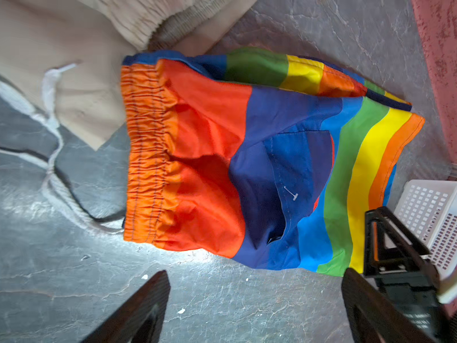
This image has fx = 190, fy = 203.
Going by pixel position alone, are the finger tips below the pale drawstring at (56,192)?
yes
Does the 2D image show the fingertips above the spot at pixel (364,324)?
yes
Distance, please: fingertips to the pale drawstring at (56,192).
about 19.3 centimeters
